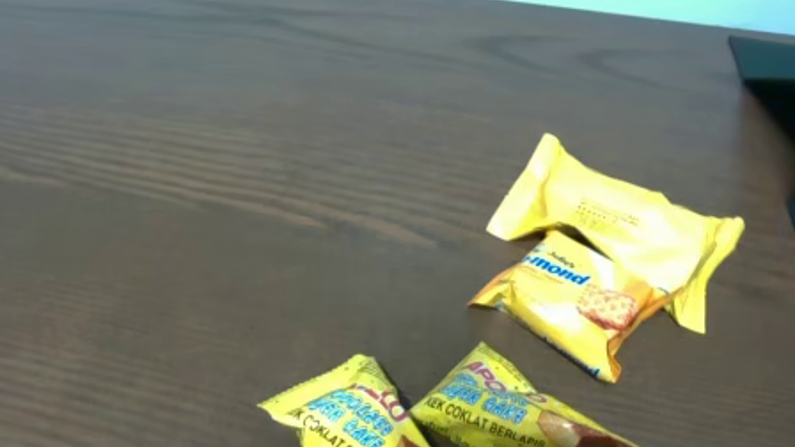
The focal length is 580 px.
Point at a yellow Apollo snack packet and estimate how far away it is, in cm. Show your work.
Position in the image: (666, 242)
Edge pixels: (513, 184), (711, 272)
Size in pixels = √((711 - 513)² + (272 - 184)²) = 217 px
Real size ≈ 10.9 cm
Distance from the camera = focal length · real size / size in pixels = 580 · 10.9 / 217 = 29.1 cm
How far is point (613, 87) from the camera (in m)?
0.438
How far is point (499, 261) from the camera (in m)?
0.309
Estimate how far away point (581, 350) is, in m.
0.257
